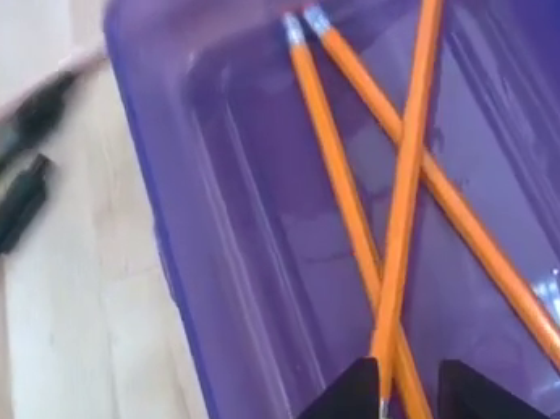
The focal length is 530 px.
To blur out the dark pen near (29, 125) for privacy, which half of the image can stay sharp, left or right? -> right
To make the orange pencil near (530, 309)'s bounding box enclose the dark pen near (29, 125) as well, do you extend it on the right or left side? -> left
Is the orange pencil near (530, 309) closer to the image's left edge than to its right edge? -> no
